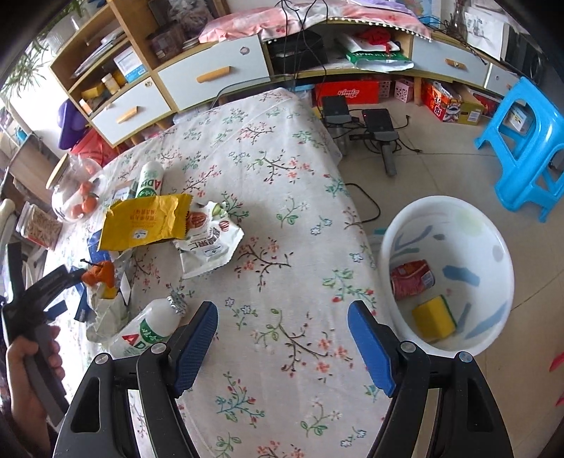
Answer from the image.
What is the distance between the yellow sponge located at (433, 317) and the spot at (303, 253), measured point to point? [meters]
0.230 metres
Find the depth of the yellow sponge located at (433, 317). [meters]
0.252 metres
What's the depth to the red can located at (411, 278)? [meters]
0.332 metres
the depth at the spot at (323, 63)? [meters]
0.562 metres
